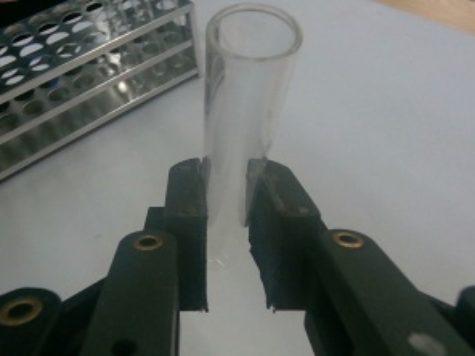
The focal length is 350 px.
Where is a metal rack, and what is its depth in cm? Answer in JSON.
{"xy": [77, 63], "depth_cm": 26.8}
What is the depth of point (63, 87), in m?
0.294
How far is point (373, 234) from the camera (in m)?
0.226
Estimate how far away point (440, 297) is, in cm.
19.8
